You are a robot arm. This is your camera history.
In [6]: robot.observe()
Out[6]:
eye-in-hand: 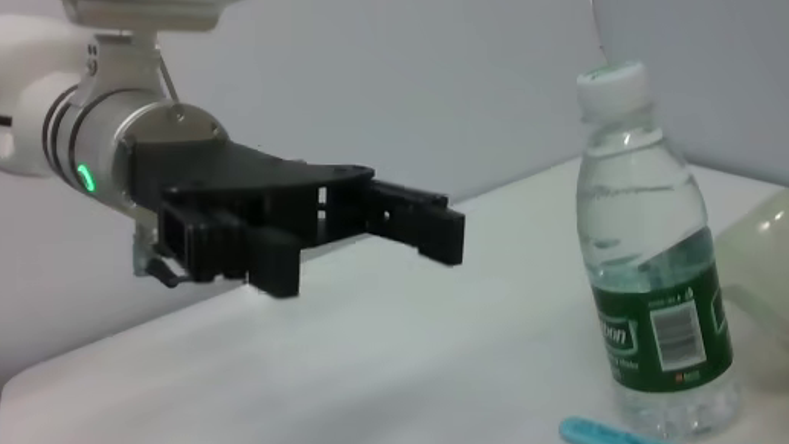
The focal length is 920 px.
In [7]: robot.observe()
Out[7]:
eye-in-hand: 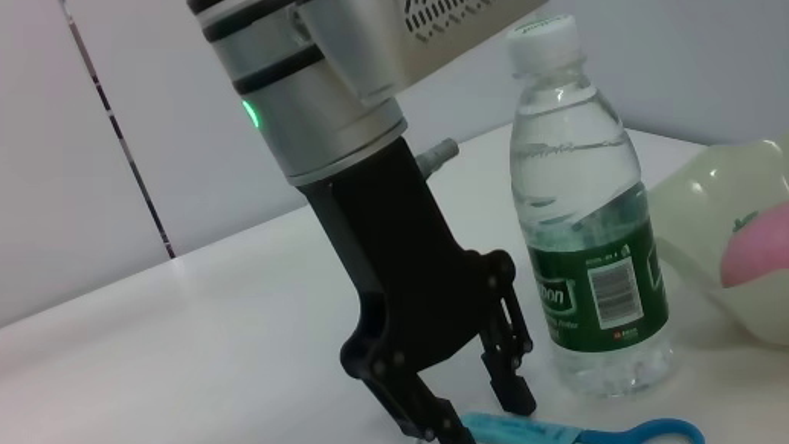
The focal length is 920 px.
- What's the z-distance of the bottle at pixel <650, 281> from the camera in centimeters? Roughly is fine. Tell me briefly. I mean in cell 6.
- I'd say 40 centimeters.
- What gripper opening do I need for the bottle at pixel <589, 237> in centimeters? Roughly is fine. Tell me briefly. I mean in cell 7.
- I'd say 6 centimeters.
